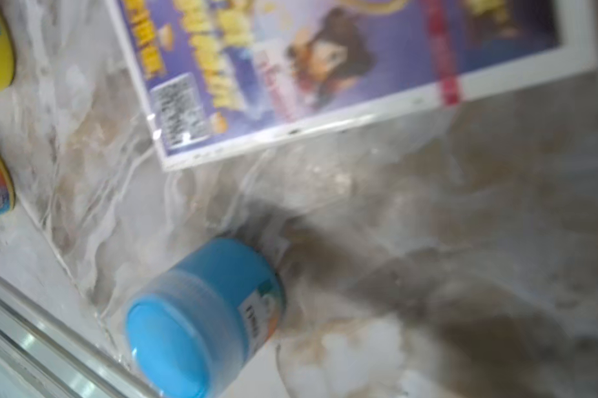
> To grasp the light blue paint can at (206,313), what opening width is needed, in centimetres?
3 cm
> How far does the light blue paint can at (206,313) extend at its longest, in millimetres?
43 mm
